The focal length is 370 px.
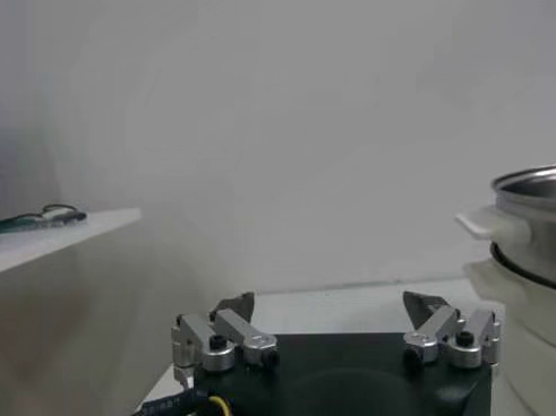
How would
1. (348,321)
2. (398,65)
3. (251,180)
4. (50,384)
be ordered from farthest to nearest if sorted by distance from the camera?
(50,384) → (251,180) → (398,65) → (348,321)

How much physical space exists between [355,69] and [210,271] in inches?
18.61

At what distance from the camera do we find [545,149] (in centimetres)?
60.7

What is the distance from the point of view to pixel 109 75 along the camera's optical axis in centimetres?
72.4

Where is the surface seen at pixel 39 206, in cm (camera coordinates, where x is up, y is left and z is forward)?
(0.3, 48.5, 79.8)

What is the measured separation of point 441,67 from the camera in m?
0.62

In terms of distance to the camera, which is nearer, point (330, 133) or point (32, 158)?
point (330, 133)

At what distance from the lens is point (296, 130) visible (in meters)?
0.68

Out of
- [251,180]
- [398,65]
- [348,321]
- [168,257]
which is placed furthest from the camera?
[168,257]

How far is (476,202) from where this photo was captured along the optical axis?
0.65 m

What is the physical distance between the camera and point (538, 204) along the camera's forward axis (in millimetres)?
278

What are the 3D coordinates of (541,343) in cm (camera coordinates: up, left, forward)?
(-11.8, -22.9, 30.1)

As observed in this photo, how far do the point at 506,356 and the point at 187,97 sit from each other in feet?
2.10

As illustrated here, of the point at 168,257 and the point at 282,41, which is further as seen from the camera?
the point at 168,257

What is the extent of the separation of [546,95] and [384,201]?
1.071ft

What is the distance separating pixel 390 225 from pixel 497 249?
0.31 m

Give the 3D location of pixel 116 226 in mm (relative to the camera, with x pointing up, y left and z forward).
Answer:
(-27, 234, 561)

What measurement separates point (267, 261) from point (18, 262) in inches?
16.29

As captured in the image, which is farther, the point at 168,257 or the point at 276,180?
the point at 168,257

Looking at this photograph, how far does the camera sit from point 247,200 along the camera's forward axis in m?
0.72

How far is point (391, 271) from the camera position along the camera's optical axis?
0.70 m

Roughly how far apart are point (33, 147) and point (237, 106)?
424 millimetres

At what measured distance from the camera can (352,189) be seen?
2.234ft
